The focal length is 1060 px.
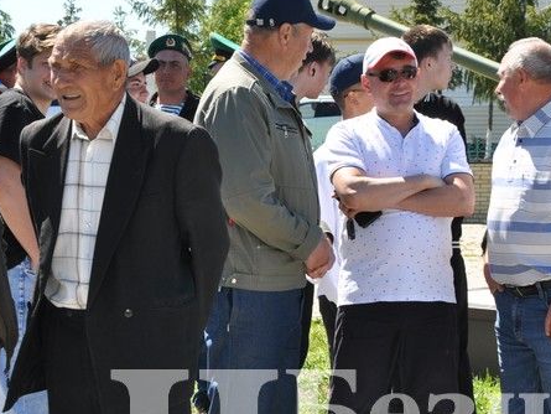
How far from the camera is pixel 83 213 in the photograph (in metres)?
3.55

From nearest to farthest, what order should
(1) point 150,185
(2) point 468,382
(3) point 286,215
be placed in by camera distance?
(1) point 150,185 < (3) point 286,215 < (2) point 468,382

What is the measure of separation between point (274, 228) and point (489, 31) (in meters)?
25.3

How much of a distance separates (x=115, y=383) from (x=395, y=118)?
185 cm

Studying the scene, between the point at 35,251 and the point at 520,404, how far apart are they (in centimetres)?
218

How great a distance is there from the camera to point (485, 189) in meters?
23.6

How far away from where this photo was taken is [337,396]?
4.52 meters

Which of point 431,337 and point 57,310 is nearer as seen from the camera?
point 57,310

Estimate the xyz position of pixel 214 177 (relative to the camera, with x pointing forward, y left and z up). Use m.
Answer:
(3.51, 0.20, 0.10)

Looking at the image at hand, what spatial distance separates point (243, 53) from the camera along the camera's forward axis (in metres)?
4.38

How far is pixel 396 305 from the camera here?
447cm

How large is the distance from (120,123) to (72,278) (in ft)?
1.77

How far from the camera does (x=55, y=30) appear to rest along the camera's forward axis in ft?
15.3

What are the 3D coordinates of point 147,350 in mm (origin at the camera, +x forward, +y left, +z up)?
(3395, 408, -458)

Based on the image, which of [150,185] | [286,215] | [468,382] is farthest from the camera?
[468,382]

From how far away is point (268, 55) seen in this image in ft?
14.3

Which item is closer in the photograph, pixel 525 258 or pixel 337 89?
pixel 525 258

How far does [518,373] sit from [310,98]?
2406 mm

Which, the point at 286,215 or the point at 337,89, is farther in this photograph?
the point at 337,89

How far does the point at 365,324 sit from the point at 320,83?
2033 millimetres

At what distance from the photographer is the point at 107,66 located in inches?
136

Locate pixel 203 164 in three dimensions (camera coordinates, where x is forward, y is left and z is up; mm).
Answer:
(3480, 234, 139)

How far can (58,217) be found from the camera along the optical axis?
3590 millimetres
